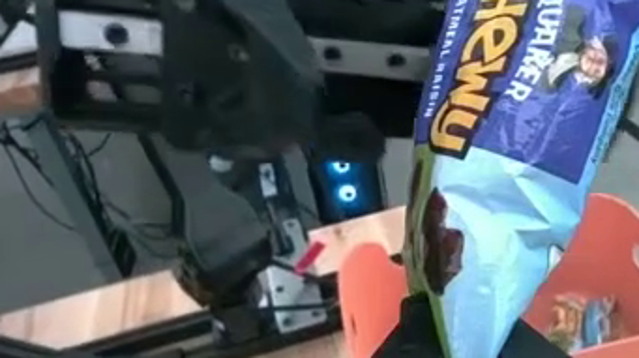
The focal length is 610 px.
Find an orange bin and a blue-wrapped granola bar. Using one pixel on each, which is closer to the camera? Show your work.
Orange bin: at (621, 265), depth ~ 57.7 cm
Blue-wrapped granola bar: at (549, 6), depth ~ 8.9 cm
Compare the depths: 8.9 < 57.7
Answer: blue-wrapped granola bar
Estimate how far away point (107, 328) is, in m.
0.681
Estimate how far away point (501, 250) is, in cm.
8.6
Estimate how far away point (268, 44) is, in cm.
13.7
